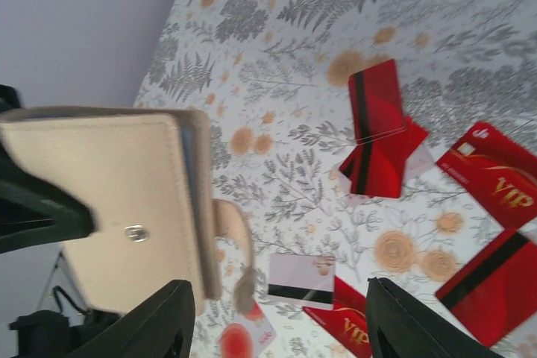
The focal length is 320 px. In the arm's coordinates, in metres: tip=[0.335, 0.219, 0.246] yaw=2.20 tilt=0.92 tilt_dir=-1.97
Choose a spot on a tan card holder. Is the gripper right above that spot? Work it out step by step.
Tan card holder: pixel (107, 152)
Spot straight below the gripper: (439, 287)
Gap right in the image ≈ -0.067 m
Gap up in the image ≈ 0.052 m
Image right, in the arm's axes = (cos(yaw), sin(yaw)) = (cos(2.20), sin(2.20)) = (-0.589, 0.808)
Image up, in the arm's axes = (-sin(yaw), cos(yaw)) = (-0.808, -0.589)
Move = gap right * image right + gap up * image up = -0.067 * (-0.589, 0.808) + 0.052 * (-0.808, -0.589) = (-0.003, -0.085) m
Goal = tip + move = (0.335, 0.219) + (-0.003, -0.085) = (0.332, 0.134) m
Distance to move = sqrt((-0.003)^2 + (-0.085)^2) = 0.085 m
Lined up (within 0.02 m)? 0.085 >= 0.02, so no
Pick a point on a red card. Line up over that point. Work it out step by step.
Red card: pixel (516, 186)
Spot straight below the gripper: (439, 287)
Gap right in the image ≈ 0.070 m
Gap up in the image ≈ 0.079 m
Image right, in the arm's axes = (cos(yaw), sin(yaw)) = (cos(2.20), sin(2.20)) = (-0.589, 0.808)
Image up, in the arm's axes = (-sin(yaw), cos(yaw)) = (-0.808, -0.589)
Move = gap right * image right + gap up * image up = 0.070 * (-0.589, 0.808) + 0.079 * (-0.808, -0.589) = (-0.105, 0.010) m
Goal = tip + move = (0.335, 0.219) + (-0.105, 0.010) = (0.230, 0.229) m
Distance to move = sqrt((-0.105)^2 + 0.010^2) = 0.105 m
Lined up already (within 0.02 m)? 0.105 >= 0.02, so no
